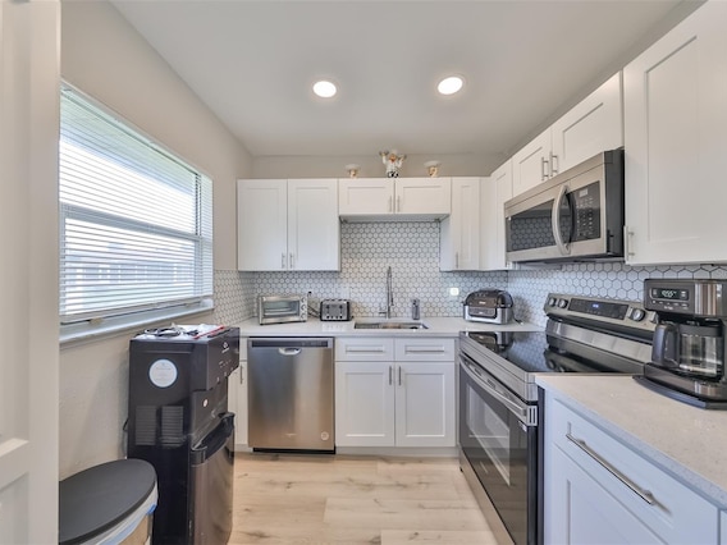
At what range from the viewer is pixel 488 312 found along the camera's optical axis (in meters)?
2.55

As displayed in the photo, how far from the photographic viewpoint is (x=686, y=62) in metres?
1.03

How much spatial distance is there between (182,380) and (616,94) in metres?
2.14

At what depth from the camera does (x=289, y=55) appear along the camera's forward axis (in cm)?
162

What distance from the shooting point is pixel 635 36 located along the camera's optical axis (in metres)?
1.56

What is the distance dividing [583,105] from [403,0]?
0.96m

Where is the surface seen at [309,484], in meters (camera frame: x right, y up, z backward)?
(-0.36, -1.39, -1.98)

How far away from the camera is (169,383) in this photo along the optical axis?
1.23m

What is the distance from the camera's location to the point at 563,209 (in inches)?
59.4

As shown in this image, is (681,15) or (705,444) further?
(681,15)

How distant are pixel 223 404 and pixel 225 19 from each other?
5.97ft

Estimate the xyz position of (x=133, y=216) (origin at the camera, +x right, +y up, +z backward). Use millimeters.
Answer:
(-1116, 270, -1432)

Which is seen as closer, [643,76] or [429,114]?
[643,76]

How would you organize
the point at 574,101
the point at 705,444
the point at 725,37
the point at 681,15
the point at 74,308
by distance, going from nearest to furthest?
the point at 705,444 → the point at 725,37 → the point at 74,308 → the point at 681,15 → the point at 574,101

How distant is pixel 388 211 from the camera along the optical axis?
2.61 metres

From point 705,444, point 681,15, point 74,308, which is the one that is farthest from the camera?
point 681,15

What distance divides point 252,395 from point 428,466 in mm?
1361

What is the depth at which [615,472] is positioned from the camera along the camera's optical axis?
882 millimetres

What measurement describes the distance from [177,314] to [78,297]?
623 mm

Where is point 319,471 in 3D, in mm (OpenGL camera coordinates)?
(-310, -1383, -2102)

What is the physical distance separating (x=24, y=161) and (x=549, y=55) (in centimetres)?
220

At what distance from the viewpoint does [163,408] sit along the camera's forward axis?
4.04 ft
